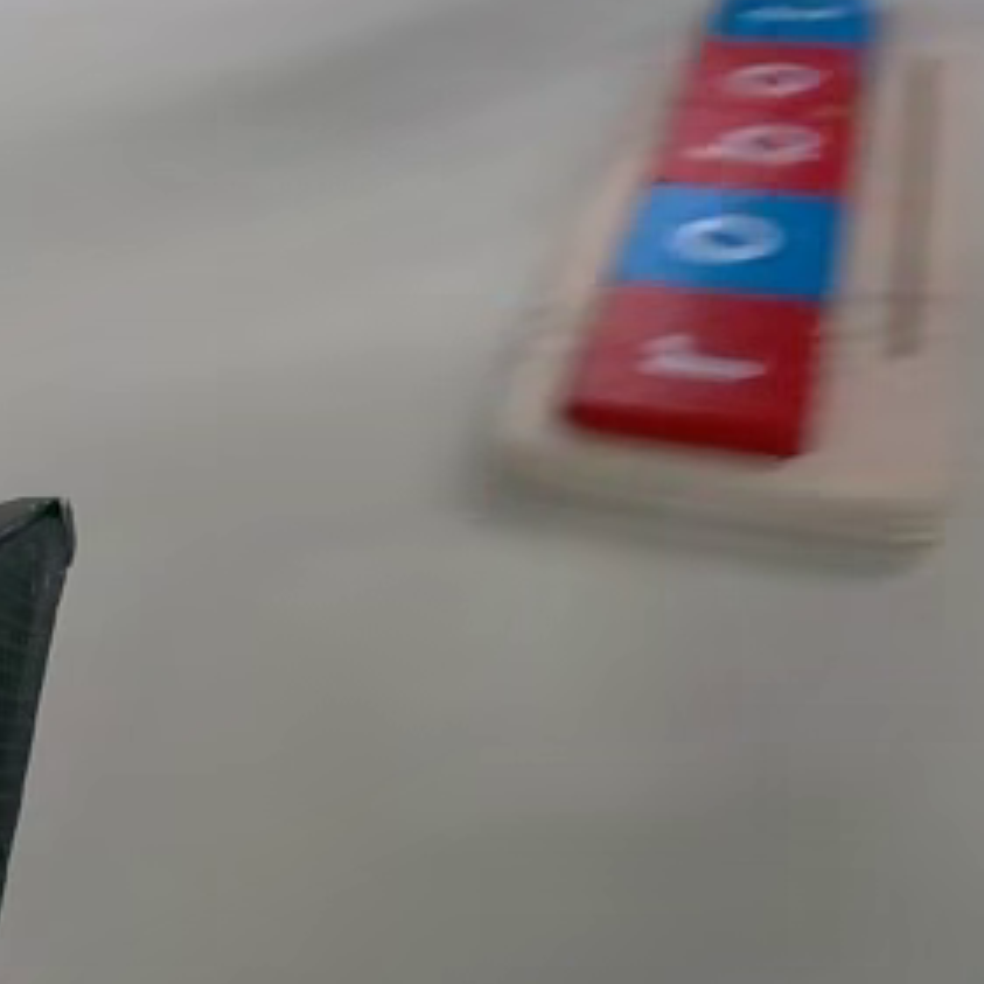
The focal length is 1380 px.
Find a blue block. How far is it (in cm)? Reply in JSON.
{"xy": [695, 236], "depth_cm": 19.8}
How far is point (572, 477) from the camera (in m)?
0.17
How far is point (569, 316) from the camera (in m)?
0.19
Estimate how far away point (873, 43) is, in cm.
25.5
